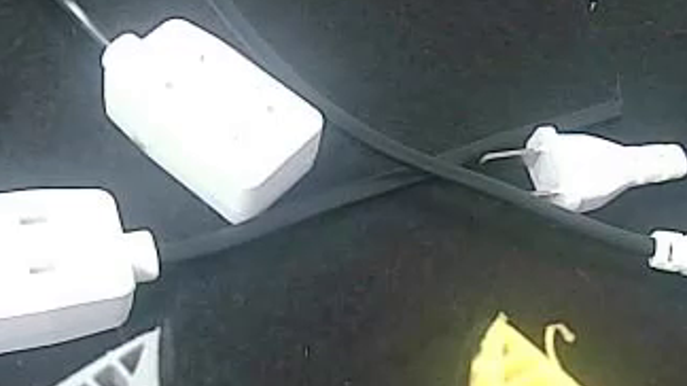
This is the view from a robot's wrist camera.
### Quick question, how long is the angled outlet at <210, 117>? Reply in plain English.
I'd say 5.6 cm.

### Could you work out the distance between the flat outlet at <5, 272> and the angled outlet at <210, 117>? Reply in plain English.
Straight line: 5.9 cm.

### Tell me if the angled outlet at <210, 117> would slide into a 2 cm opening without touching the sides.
No.

